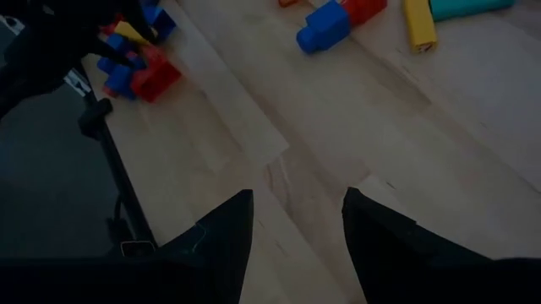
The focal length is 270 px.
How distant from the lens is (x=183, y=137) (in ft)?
1.18

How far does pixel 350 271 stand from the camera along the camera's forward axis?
251mm

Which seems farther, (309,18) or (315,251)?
(309,18)

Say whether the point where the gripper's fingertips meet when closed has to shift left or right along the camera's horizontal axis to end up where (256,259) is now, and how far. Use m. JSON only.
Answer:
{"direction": "left", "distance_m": 0.028}

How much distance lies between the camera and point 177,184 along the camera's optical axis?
1.114ft

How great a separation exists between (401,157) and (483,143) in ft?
0.23

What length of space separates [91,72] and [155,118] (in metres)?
0.19

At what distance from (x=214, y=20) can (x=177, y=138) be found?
7.48 inches

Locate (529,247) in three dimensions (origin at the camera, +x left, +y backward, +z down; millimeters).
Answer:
(-204, -216, 75)

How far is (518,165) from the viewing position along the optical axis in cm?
23.5

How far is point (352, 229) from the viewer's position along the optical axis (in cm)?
9.3

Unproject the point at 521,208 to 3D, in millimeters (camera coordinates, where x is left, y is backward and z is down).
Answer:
(-206, -225, 46)

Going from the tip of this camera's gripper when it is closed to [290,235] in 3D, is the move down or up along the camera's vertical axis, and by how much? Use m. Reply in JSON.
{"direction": "down", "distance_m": 0.065}

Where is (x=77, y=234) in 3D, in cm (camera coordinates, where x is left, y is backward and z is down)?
(26.2, -36.3, 10.9)

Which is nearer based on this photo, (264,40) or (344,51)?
(344,51)

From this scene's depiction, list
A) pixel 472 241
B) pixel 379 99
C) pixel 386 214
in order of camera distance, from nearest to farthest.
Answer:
pixel 386 214 → pixel 472 241 → pixel 379 99

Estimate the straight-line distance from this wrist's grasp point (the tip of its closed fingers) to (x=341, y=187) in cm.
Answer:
17.8

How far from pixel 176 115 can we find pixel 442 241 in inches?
14.29

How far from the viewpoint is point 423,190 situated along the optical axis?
0.25 m

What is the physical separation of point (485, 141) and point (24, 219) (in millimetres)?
597

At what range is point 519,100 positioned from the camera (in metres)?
0.25

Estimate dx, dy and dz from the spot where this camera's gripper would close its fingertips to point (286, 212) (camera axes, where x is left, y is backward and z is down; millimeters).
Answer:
(-4, -177, 43)

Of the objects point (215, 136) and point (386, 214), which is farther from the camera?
point (215, 136)

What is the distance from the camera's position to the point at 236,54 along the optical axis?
0.38m

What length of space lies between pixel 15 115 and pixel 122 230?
390 millimetres

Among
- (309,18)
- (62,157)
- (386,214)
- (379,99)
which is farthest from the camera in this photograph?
(62,157)

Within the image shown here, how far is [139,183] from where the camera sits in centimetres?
35.9
